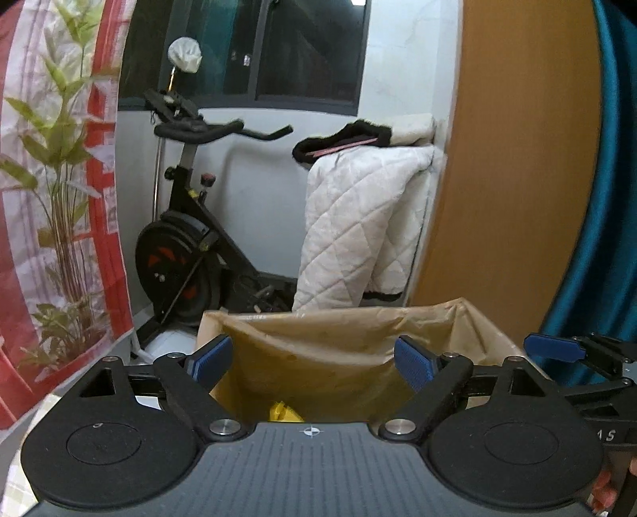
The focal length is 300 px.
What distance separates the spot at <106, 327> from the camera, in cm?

Around 82.2 centimetres.

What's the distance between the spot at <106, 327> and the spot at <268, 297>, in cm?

Around 58.9 centimetres.

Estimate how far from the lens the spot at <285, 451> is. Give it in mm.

Around 53 millimetres.

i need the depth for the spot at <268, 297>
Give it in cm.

Around 101.8 centimetres.

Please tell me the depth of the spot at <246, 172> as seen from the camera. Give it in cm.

Around 121.7 centimetres.

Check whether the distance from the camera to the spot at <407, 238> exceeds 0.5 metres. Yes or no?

Yes.

